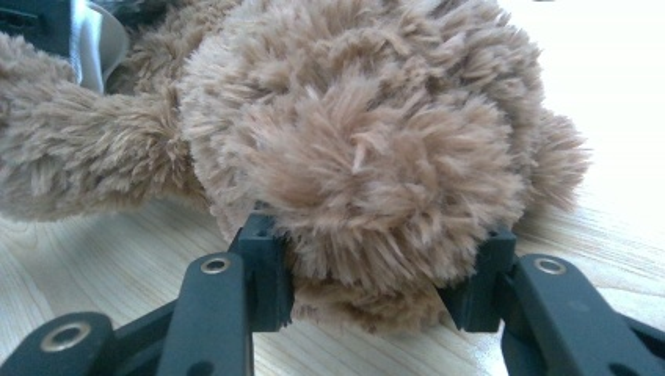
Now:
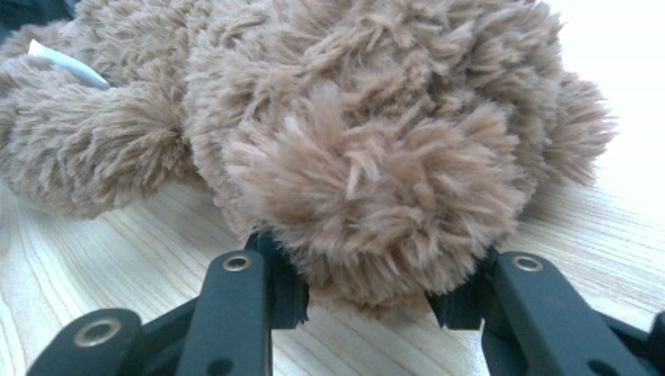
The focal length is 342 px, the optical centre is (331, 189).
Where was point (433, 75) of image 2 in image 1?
moved
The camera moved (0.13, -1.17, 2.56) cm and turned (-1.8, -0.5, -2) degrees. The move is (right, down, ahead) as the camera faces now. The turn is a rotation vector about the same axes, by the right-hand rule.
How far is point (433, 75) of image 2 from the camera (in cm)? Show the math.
Same point in image 1: it moved, so can't triangulate
Depth by eye ≈ 6.9 cm
